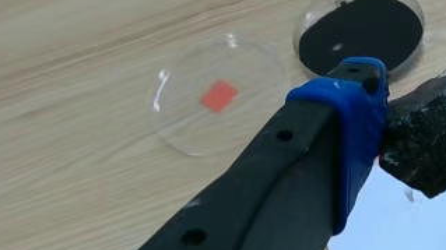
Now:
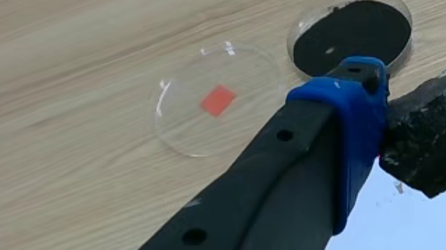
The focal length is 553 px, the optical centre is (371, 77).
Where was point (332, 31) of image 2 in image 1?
[339, 26]
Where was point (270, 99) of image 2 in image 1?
[273, 97]
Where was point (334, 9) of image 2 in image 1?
[342, 3]
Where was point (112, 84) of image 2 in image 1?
[107, 74]
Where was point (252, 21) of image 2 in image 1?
[255, 13]
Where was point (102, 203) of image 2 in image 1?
[97, 201]
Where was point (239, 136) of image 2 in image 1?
[242, 135]
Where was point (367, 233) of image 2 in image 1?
[376, 243]
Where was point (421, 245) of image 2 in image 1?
out of view
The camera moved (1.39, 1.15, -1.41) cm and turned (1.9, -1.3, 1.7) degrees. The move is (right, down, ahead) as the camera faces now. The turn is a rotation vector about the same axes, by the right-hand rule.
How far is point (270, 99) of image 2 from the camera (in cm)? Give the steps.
In image 1: (273, 97)
Lens distortion: small
Without the rotation = (273, 97) rotated by (-1.9, 1.3, -1.7) degrees = (287, 118)
Parallax in y = 118 - 99 = 19 px
Pixels from centre = 118 - 77 = 41 px
Depth = (focal length * move down - pixels from centre * move ahead) / parallax = (553 * 1.15 - 41 * (-1.41)) / 19 = (635.95 - (-57.81)) / 19 = 693.76 / 19 = 36.5 cm
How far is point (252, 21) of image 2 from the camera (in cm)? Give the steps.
In image 1: (255, 13)
Lens distortion: small
Without the rotation = (255, 13) rotated by (-1.9, 1.3, -1.7) degrees = (267, 35)
Parallax in x = 267 - 252 = 15 px
Pixels from centre = 267 - 371 = -104 px
Depth = (focal length * move right - pixels from centre * move ahead) / parallax = (553 * 1.39 - (-104) * (-1.41)) / 15 = (768.67 - 146.64) / 15 = 622.03 / 15 = 41.5 cm
